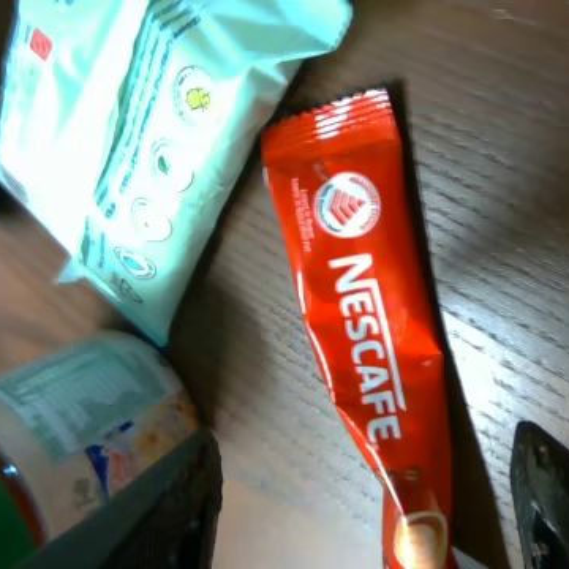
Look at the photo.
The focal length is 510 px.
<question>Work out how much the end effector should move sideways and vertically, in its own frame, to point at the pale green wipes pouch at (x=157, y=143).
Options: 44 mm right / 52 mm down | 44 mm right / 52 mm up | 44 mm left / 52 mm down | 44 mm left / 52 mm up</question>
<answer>44 mm left / 52 mm up</answer>
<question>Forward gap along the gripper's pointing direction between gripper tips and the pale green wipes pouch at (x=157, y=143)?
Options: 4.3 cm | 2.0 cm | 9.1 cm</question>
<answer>4.3 cm</answer>
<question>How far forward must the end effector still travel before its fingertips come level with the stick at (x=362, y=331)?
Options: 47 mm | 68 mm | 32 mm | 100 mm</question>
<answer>32 mm</answer>
